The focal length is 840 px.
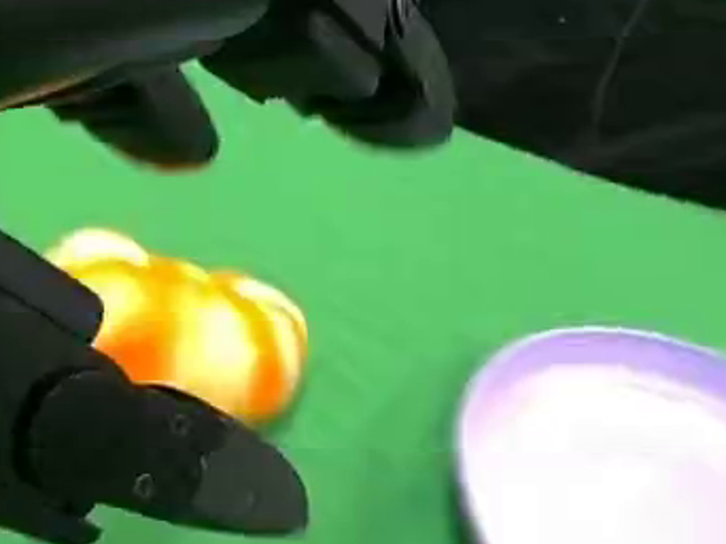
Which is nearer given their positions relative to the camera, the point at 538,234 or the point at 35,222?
the point at 35,222

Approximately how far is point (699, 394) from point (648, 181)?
570 millimetres

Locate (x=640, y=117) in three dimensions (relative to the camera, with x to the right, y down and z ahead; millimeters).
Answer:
(279, -157, 870)

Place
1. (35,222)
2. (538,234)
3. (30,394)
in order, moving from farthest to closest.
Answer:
(538,234), (35,222), (30,394)

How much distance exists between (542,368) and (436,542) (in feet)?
0.32

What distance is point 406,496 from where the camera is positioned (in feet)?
0.95

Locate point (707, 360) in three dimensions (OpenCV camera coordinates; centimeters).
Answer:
(14.9, 3.8, 37.8)

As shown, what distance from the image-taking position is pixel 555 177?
20.68 inches

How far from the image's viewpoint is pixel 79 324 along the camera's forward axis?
0.318ft

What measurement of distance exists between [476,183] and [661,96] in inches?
17.81

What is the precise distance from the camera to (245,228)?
0.39 metres

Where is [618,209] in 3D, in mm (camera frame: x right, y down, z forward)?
(151, -38, 512)

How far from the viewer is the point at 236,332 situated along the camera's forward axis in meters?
0.27

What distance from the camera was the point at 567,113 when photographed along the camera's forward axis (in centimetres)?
87.6

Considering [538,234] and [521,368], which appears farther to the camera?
[538,234]

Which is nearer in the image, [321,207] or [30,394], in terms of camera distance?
[30,394]

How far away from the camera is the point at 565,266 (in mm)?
443

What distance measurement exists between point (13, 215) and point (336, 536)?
0.20m

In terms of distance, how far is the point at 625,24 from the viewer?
32.59 inches

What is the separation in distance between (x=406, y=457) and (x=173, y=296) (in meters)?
0.10

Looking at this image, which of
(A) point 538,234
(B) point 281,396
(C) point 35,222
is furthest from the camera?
(A) point 538,234

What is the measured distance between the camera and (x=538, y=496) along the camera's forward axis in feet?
0.99

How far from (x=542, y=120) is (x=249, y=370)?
26.79 inches
